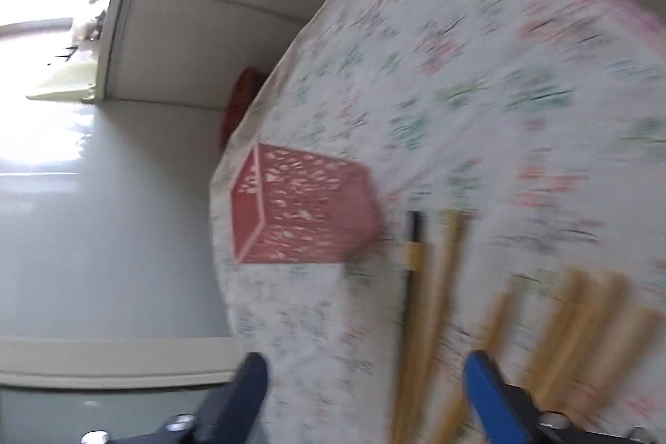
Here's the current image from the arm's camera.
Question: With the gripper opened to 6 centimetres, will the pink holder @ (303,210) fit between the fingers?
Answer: No

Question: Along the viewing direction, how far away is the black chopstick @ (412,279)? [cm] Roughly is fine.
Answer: 23 centimetres

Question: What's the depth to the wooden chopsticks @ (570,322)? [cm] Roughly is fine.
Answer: 14 centimetres

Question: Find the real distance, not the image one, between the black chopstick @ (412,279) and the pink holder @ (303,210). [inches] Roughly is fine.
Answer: 4 inches

